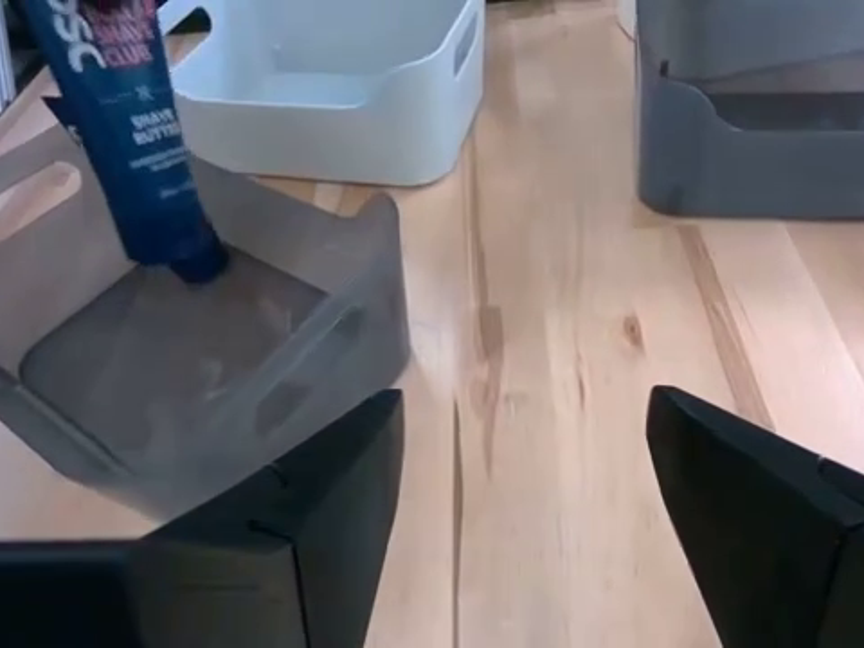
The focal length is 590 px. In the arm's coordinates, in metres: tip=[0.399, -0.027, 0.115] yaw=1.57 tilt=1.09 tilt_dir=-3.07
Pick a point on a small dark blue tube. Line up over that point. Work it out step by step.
Small dark blue tube: pixel (96, 35)
Spot straight below the gripper: (557, 609)
Gap right in the image ≈ -0.124 m
Gap up in the image ≈ 0.120 m
Image right, in the arm's axes = (cos(yaw), sin(yaw)) = (cos(1.57), sin(1.57)) = (0.001, 1.000)
Image up, in the arm's axes = (-sin(yaw), cos(yaw)) = (-1.000, 0.001)
Move = gap right × image right + gap up × image up = -0.124 × (0.001, 1.000) + 0.120 × (-1.000, 0.001) = (-0.120, -0.124) m
Goal = tip + move = (0.399, -0.027) + (-0.120, -0.124) = (0.279, -0.151) m
Distance to move = √((-0.120)² + (-0.124)²) = 0.173 m
Already lined up (within 0.02 m)? 0.173 ≥ 0.02, so no
